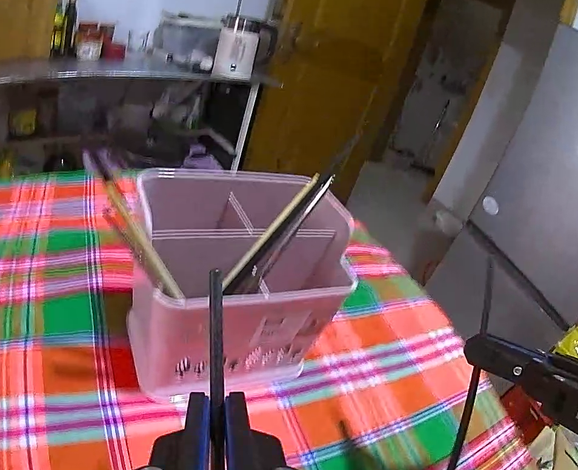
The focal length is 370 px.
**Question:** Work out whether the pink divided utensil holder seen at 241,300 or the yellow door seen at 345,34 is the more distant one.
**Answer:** the yellow door

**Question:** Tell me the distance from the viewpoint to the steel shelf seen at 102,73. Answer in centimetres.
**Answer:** ~99 cm

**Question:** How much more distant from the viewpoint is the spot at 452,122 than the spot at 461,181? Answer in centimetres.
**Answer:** ~95 cm

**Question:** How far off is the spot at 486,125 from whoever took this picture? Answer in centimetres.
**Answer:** ~258 cm

